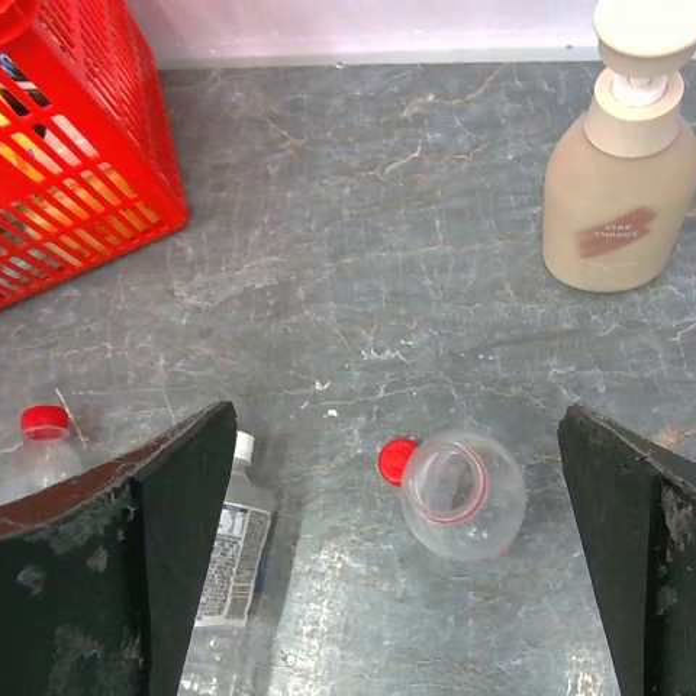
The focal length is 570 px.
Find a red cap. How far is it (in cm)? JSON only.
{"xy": [398, 450], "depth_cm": 38.9}
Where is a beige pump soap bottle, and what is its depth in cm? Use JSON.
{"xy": [627, 166], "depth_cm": 29.5}
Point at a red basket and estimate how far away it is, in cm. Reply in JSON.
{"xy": [63, 180], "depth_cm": 41.8}
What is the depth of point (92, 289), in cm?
51.9
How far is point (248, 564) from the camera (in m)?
0.360
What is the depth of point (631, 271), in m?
0.380
